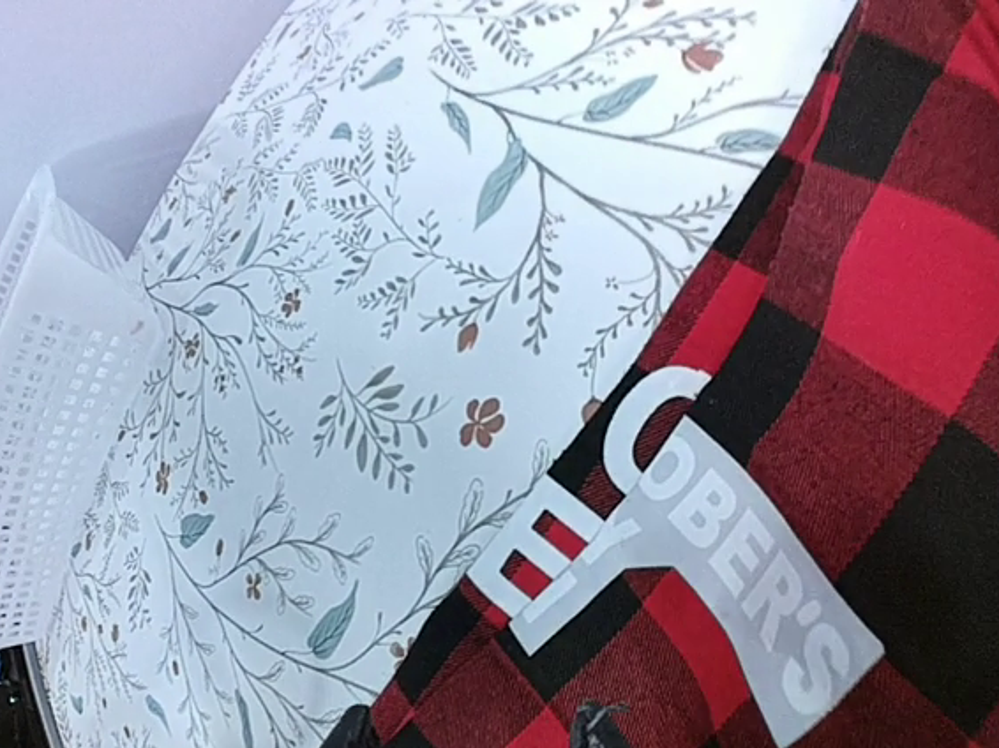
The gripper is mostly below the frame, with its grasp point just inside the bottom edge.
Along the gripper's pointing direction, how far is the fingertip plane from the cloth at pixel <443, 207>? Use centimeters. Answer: Roughly 17.7 cm
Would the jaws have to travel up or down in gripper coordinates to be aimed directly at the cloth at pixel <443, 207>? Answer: Up
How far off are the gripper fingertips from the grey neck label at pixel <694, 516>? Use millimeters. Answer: Roughly 67 mm
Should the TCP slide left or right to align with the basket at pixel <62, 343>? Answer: Left
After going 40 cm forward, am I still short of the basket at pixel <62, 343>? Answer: No
